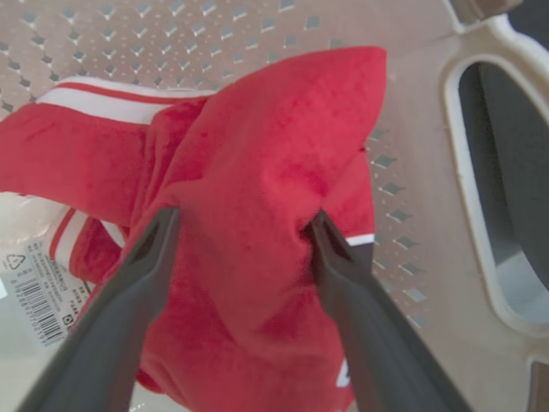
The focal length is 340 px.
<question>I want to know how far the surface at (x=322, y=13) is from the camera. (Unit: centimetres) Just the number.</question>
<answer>11.6</answer>
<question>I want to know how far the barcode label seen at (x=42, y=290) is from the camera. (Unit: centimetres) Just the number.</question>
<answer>17.7</answer>
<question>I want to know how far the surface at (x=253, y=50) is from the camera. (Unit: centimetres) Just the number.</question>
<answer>14.7</answer>
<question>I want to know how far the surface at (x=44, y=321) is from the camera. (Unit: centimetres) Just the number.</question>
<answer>17.7</answer>
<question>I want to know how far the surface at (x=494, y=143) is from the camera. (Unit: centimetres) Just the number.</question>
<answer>27.1</answer>
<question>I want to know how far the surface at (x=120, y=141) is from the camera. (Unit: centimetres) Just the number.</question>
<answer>13.2</answer>
